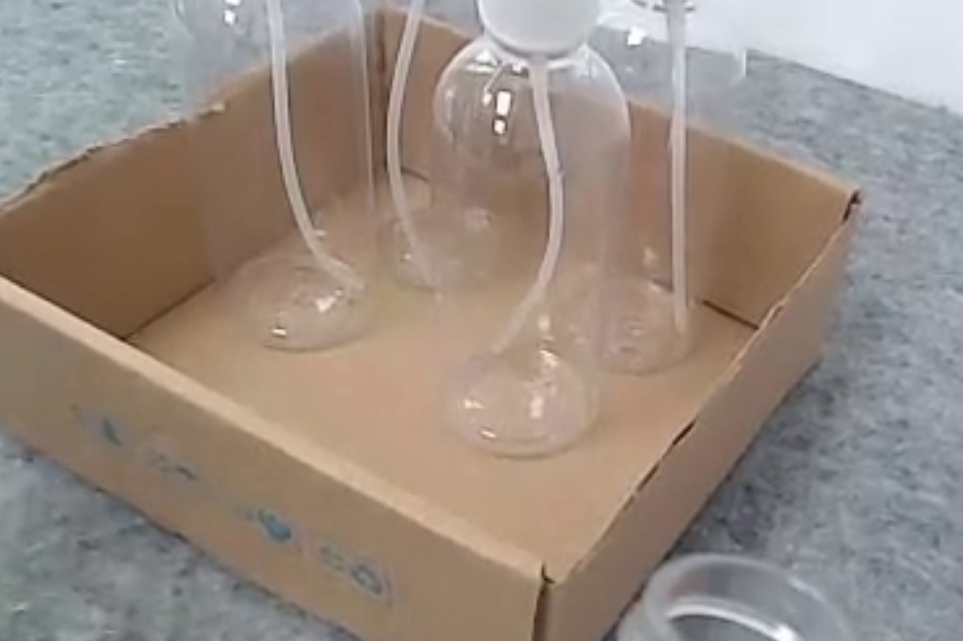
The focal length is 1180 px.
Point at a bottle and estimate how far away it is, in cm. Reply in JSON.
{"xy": [268, 11], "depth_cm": 25.7}
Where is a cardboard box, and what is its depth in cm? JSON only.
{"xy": [310, 469], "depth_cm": 21.8}
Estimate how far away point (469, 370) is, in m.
0.313
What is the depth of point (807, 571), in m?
0.285
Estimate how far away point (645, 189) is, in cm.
30.4
